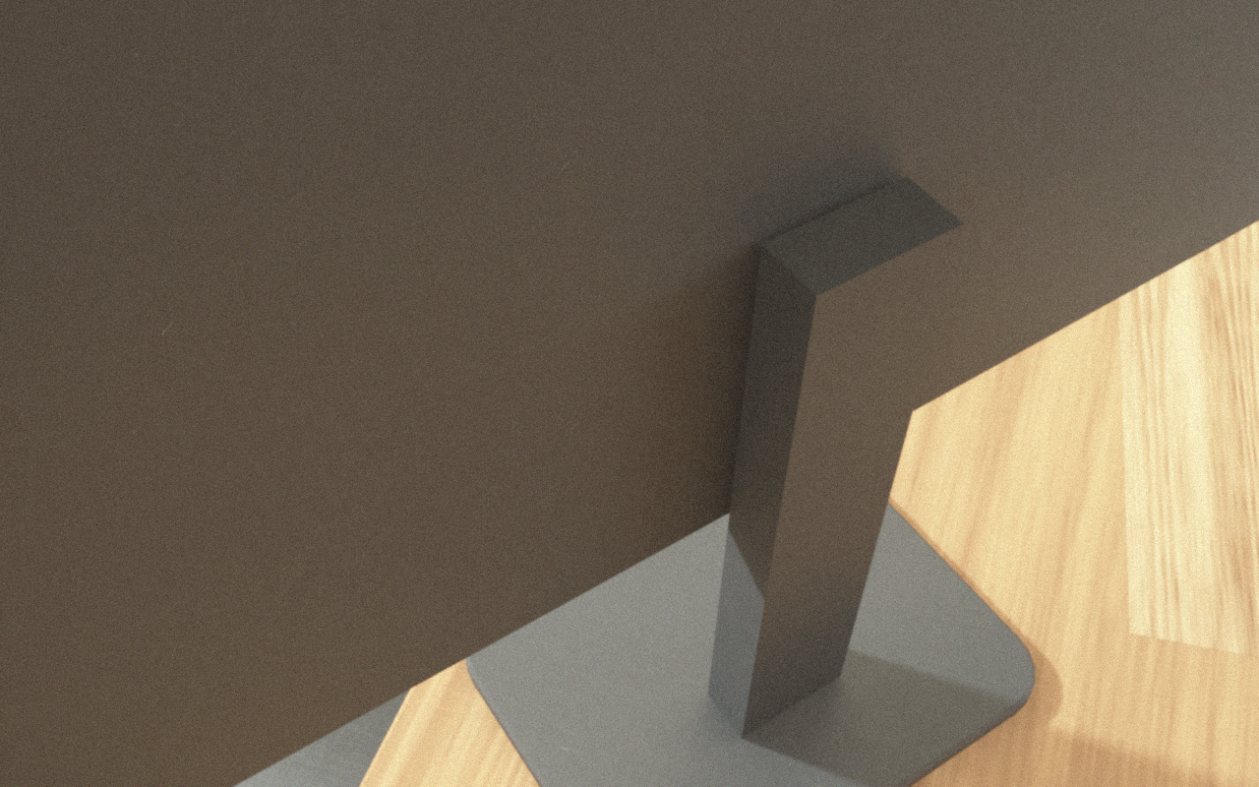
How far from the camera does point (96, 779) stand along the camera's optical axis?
36.9 cm

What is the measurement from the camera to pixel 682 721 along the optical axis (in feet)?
1.89

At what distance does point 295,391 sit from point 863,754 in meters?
0.35

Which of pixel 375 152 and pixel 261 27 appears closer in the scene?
pixel 261 27

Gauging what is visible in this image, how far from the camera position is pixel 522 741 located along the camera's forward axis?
569 millimetres

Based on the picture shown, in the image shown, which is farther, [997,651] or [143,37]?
[997,651]

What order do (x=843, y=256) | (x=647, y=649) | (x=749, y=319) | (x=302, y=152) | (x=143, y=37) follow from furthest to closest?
(x=647, y=649)
(x=749, y=319)
(x=843, y=256)
(x=302, y=152)
(x=143, y=37)

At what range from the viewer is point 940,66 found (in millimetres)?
374

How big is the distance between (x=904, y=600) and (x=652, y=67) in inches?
14.71

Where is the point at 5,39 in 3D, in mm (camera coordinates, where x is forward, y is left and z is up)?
(219, 103, 58)

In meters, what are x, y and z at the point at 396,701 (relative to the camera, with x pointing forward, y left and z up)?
(1.283, 0.226, -0.299)

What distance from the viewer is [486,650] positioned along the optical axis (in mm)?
597

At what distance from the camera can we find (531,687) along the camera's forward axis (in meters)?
0.58

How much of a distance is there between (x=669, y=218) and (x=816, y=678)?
290 millimetres

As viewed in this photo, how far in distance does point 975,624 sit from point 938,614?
0.02m

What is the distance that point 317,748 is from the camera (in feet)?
4.11

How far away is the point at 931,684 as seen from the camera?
589mm

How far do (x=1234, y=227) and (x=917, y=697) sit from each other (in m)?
0.25

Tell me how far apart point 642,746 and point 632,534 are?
15.5 cm

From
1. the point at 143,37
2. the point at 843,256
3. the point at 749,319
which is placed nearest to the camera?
the point at 143,37

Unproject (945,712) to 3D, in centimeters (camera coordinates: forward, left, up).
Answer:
(58.0, -13.9, -14.0)

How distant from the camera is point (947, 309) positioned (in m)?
0.47
